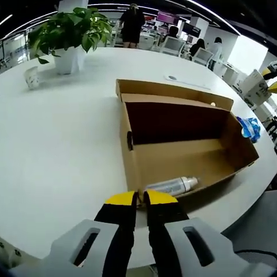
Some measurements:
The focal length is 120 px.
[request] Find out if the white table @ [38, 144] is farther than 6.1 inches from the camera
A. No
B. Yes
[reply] B
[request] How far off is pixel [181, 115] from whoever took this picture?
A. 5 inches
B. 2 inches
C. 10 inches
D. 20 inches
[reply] C
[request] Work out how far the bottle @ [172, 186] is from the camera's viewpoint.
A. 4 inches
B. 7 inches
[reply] B
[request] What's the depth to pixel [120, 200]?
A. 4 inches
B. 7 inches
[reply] A
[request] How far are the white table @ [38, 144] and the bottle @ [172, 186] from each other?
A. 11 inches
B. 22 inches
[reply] A
